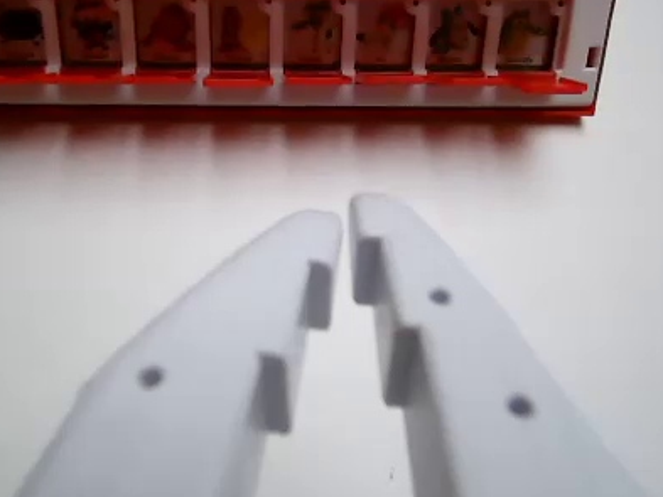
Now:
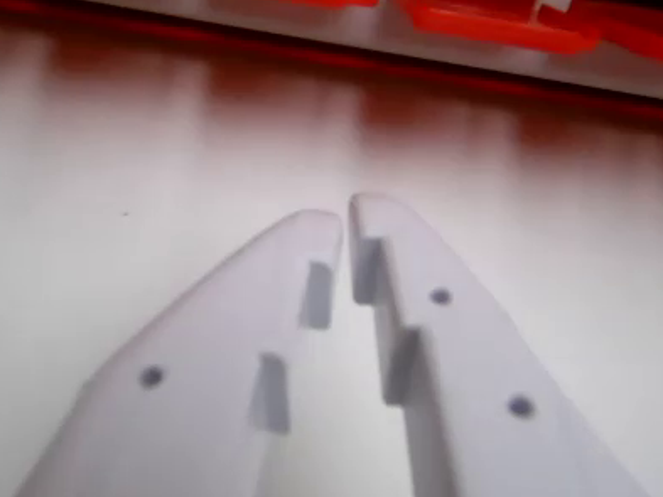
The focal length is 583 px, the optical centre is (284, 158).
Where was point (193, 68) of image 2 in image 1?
[135, 127]
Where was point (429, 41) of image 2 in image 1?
[232, 96]
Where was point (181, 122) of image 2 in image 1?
[133, 150]
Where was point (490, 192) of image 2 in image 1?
[275, 157]
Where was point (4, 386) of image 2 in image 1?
[69, 264]
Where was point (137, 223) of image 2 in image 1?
[118, 193]
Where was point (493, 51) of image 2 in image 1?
[260, 96]
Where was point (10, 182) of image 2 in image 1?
[60, 185]
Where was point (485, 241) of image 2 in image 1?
[274, 177]
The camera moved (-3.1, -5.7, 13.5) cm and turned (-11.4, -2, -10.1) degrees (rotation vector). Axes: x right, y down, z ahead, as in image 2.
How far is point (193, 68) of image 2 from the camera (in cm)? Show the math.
In image 1: (135, 127)
Lens distortion: small
Without the rotation = (135, 127) rotated by (11.4, 2, 10.1) degrees = (170, -16)
Disparity in y = -16 − 68 = -84 px
Pixels from centre = -16 − 158 = -174 px
Depth = (focal length × move down − pixels from centre × move ahead) / disparity = (583 × (-5.7) − (-174) × 13.5) / (-84) = (-3323.1 − (-2349)) / (-84) = -974.1 / (-84) = 11.6 cm
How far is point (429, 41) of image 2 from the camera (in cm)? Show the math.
In image 1: (232, 96)
Lens distortion: small
Without the rotation = (232, 96) rotated by (11.4, 2, 10.1) degrees = (273, -31)
Disparity in x = 273 − 429 = -156 px
Pixels from centre = 273 − 284 = -11 px
Depth = (focal length × move right − pixels from centre × move ahead) / disparity = (583 × (-3.1) − (-11) × 13.5) / (-156) = (-1807.3 − (-148.5)) / (-156) = -1658.8 / (-156) = 10.6 cm
